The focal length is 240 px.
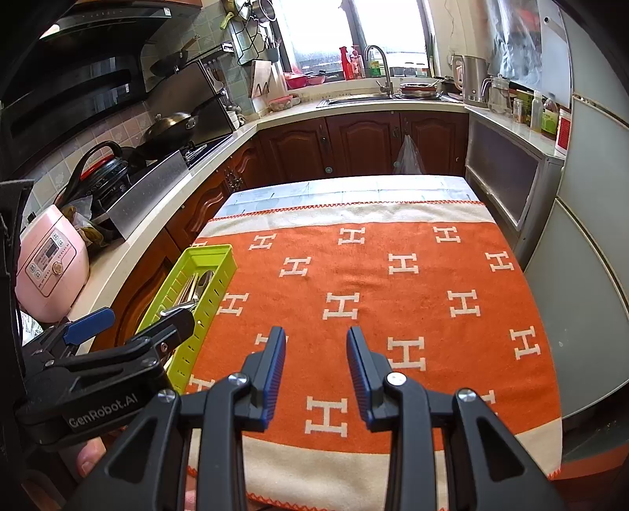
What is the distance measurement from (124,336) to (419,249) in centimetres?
62.0

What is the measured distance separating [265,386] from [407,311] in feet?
0.857

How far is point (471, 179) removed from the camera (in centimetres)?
96.0

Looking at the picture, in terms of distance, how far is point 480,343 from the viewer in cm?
24.0

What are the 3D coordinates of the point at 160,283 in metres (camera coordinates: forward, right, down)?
(0.525, -0.397, 0.034)

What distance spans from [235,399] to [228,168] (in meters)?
0.934

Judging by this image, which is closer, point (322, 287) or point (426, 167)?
point (322, 287)

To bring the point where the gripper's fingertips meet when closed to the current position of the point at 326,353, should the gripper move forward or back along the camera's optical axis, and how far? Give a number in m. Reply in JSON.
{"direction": "forward", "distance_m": 0.154}

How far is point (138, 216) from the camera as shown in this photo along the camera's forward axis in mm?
477

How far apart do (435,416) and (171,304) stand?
440mm

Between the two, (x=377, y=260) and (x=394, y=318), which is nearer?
(x=394, y=318)

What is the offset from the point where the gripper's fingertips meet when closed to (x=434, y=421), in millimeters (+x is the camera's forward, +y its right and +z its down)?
(-64, 41, 16)

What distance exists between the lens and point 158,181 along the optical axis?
53.8cm

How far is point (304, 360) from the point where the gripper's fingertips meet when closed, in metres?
0.170

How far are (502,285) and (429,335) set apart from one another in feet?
0.511

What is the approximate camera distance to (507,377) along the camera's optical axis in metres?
0.197

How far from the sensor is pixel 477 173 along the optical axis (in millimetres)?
894

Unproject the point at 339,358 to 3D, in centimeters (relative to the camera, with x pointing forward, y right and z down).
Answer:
(27.4, 2.9, 10.5)

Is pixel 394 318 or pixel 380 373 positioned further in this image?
pixel 394 318

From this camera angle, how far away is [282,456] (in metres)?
0.201

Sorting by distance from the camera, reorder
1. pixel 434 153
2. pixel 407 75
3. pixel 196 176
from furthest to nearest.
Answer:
pixel 407 75
pixel 434 153
pixel 196 176

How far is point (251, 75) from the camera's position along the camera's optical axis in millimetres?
961

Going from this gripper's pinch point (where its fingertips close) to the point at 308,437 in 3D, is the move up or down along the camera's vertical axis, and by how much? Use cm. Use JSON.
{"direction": "down", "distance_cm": 14.2}

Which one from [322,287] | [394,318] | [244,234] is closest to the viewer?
[394,318]

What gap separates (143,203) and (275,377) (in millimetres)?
626

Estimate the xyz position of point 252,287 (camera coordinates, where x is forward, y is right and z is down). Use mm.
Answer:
(385, -104, 28)

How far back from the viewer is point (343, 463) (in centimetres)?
18.7
